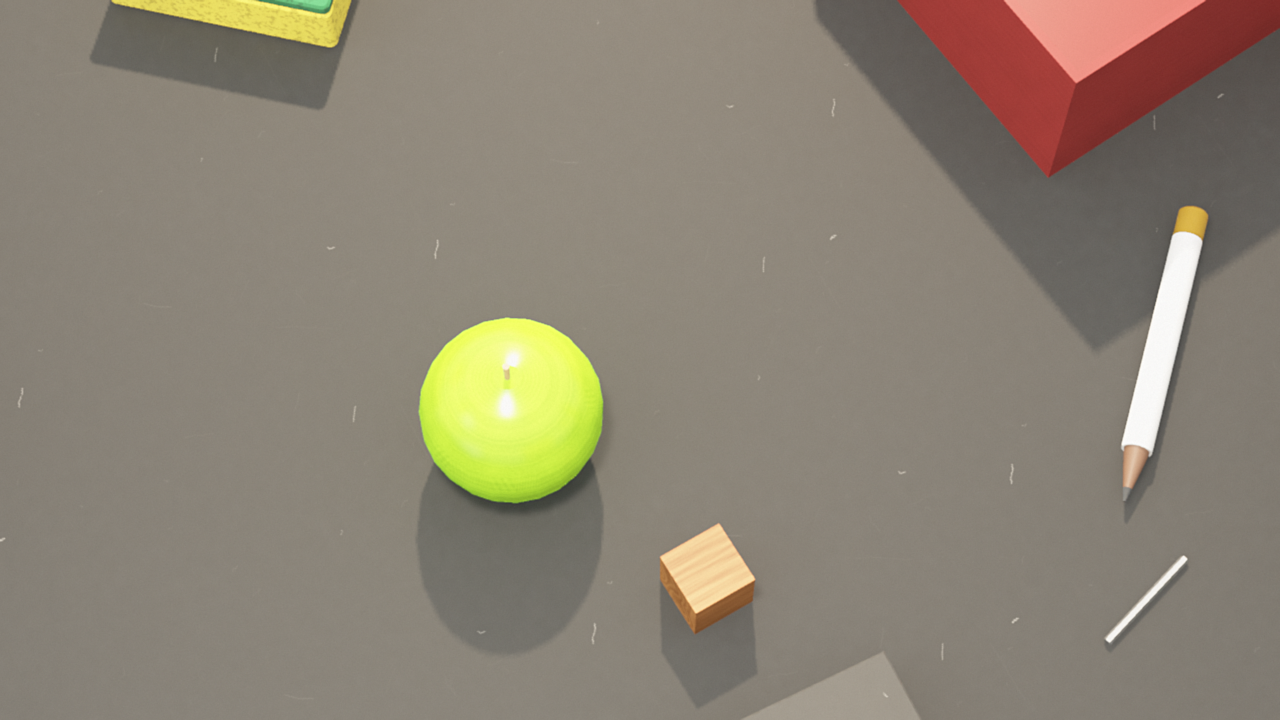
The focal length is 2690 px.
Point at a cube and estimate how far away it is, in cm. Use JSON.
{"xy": [706, 578], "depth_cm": 100.5}
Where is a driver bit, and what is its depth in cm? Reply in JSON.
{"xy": [1146, 600], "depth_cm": 102.5}
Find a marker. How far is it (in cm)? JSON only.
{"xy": [1162, 343], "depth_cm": 105.8}
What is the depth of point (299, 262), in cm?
108.7
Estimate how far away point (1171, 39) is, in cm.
105.6
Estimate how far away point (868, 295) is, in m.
1.080
